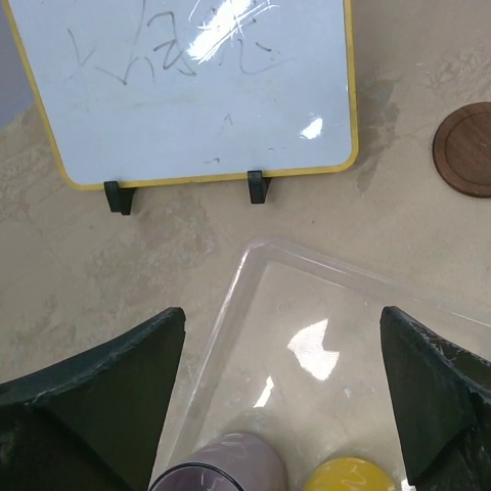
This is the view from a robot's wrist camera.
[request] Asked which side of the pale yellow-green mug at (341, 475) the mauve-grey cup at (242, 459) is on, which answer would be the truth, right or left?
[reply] left
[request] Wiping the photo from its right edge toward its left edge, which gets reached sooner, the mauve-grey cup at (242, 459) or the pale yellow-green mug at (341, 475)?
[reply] the pale yellow-green mug
